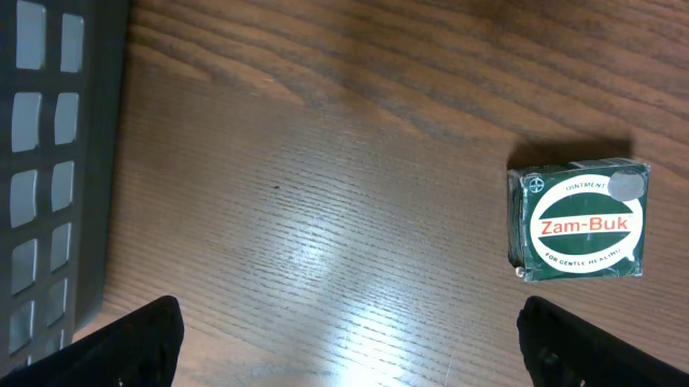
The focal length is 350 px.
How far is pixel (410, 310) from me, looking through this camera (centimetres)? 23.4 cm from the camera.
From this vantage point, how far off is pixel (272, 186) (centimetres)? That's 22.5 cm.
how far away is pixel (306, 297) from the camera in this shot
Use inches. I'd estimate 9.5 in.
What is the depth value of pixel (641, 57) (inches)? Approximately 7.3 in.
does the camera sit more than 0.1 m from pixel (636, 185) Yes.
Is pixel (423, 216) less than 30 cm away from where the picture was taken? Yes.
